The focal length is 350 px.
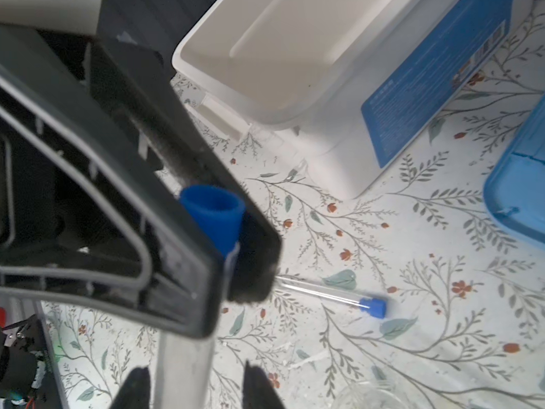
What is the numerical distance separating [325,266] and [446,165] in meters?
0.150

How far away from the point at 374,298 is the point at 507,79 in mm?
251

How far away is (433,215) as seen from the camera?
0.368 metres

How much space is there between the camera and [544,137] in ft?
1.155

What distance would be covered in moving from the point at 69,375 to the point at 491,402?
484mm

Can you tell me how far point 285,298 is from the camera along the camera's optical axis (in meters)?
0.386

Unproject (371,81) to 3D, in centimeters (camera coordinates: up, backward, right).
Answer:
(9.4, -30.0, 7.7)

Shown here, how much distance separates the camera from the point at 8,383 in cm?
43.1

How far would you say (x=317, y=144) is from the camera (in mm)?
304

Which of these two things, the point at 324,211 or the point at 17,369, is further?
the point at 17,369

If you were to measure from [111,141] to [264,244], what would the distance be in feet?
0.114

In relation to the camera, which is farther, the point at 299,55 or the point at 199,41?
the point at 299,55

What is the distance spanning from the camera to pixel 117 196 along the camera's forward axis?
6.0 cm

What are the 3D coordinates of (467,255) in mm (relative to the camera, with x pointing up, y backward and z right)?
(-39, -341, 160)

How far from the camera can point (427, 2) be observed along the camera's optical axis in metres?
0.291

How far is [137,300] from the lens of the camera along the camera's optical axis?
6.2 centimetres

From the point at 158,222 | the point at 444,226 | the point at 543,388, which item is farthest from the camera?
the point at 444,226

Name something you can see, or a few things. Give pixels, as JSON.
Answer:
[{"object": "clear blue-capped test tube", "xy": [182, 399]}]
